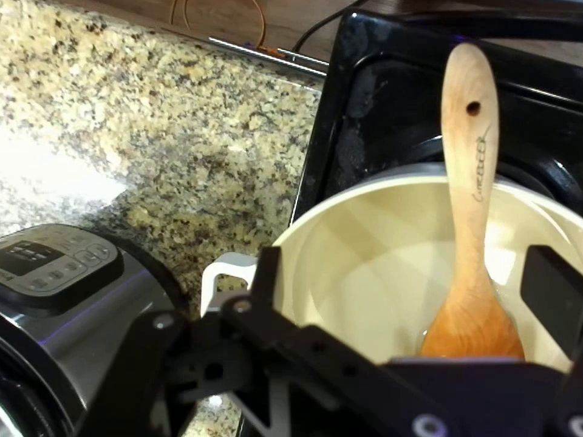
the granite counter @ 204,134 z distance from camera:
0.445 metres
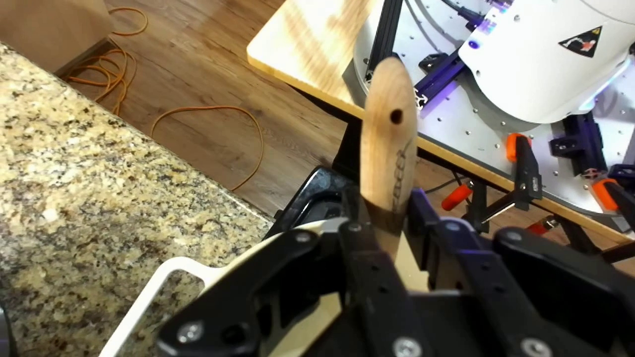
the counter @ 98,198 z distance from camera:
0.404 metres
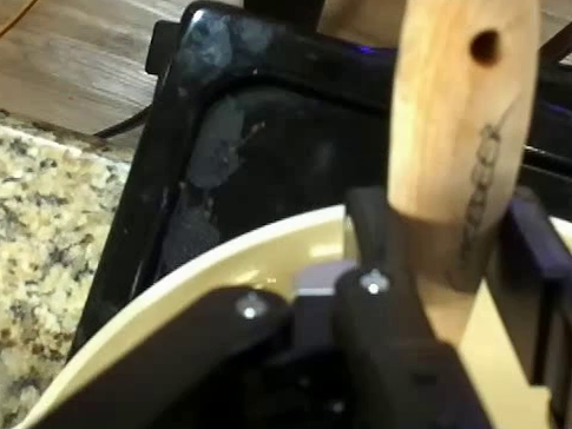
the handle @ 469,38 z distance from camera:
0.137 metres
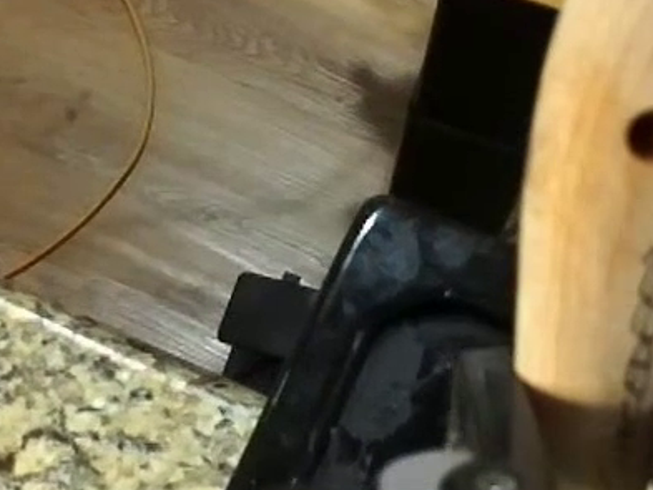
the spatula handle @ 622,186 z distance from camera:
0.141 metres
